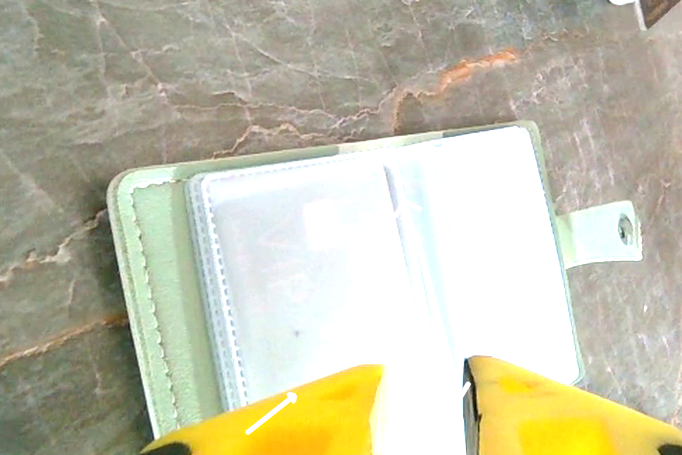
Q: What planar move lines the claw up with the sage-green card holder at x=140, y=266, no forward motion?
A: The move is 5.3 cm to the left and 1.4 cm up.
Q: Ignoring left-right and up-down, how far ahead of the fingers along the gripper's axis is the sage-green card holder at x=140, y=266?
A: 1.4 cm.
